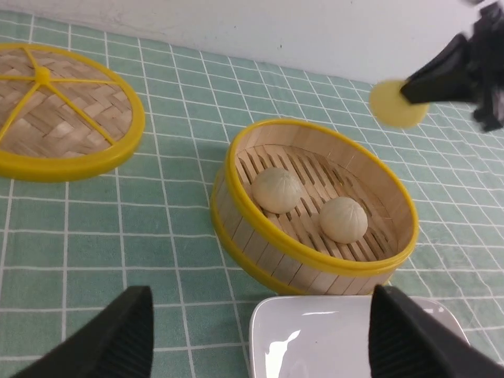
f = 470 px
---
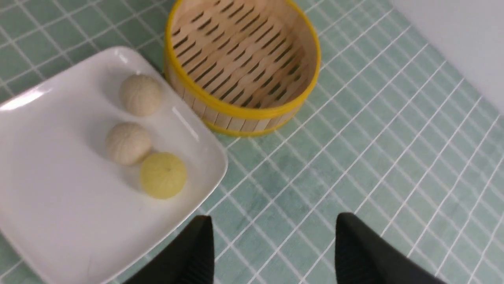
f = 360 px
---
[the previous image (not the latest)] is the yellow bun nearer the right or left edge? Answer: Right
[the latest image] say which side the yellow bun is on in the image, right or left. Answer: Left
